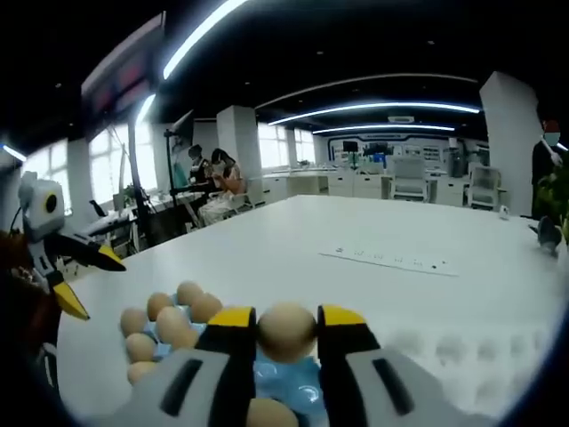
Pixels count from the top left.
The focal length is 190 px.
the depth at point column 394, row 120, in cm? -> 474.6 centimeters.
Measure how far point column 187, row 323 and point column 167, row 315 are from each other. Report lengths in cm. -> 2.4 centimeters.
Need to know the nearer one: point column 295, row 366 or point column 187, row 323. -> Point column 295, row 366.
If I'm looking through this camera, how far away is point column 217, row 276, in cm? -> 32.6 centimeters.
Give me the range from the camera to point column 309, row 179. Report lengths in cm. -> 354.5 centimeters.
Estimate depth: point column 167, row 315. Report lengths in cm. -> 15.0 centimeters.
